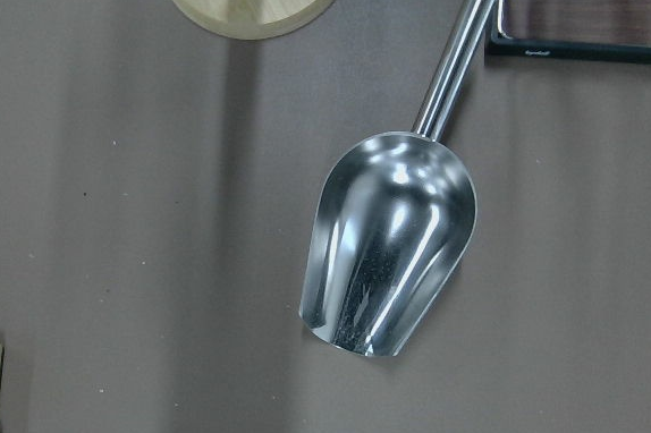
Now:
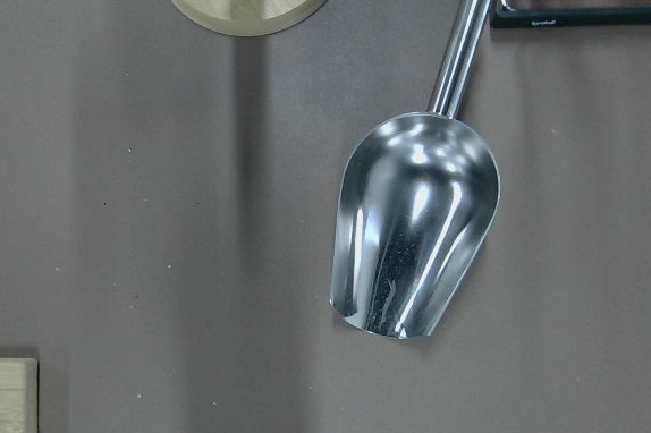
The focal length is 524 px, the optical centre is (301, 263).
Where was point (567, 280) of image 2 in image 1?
[539, 312]
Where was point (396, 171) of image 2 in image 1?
[376, 188]
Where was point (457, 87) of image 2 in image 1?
[443, 111]
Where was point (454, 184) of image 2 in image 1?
[433, 206]
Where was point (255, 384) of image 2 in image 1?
[219, 389]
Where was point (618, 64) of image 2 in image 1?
[608, 100]
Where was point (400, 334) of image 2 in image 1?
[367, 352]
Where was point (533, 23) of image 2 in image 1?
[527, 52]
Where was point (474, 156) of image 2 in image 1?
[455, 181]
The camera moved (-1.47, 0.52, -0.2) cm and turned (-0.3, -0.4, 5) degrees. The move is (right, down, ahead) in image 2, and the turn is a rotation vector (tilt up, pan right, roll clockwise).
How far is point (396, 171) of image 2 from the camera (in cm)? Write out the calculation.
In image 1: (376, 188)
Lens distortion: small
With the camera's turn undone = (376, 188) rotated by (0.3, 0.4, -5) degrees = (373, 179)
Disparity in x = 373 − 396 = -23 px
Pixels from centre = 373 − 301 = 72 px
Depth = (focal length × move right − pixels from centre × move ahead) ÷ disparity = (524 × (-1.47) − 72 × (-0.2)) ÷ (-23) = (-770.28 − (-14.4)) ÷ (-23) = -755.88 ÷ (-23) = 32.9 cm
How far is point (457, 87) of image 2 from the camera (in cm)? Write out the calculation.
In image 1: (443, 111)
Lens distortion: small
With the camera's turn undone = (443, 111) rotated by (0.3, 0.4, -5) degrees = (433, 96)
Disparity in x = 433 − 457 = -24 px
Pixels from centre = 433 − 301 = 132 px
Depth = (focal length × move right − pixels from centre × move ahead) ÷ disparity = (524 × (-1.47) − 132 × (-0.2)) ÷ (-24) = (-770.28 − (-26.4)) ÷ (-24) = -743.88 ÷ (-24) = 31.0 cm
